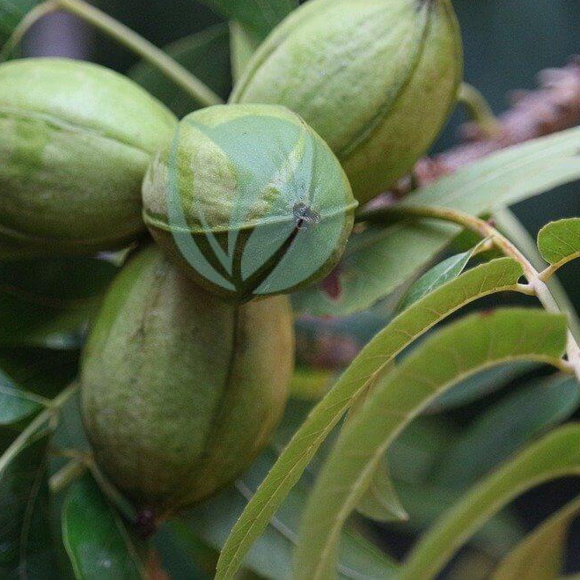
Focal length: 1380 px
**0.07m wide hole, the unripe pecan husk located at 180,384 pass or not
(yes/no)**
yes

**I'd like the distance from the camera to the green leaf located at 469,195. I need it in m.**
roughly 0.219m

**If I drew a straight line from the green leaf located at 469,195 to the unripe pecan husk located at 180,384, how long would it be? I need it in m.**
roughly 0.056m

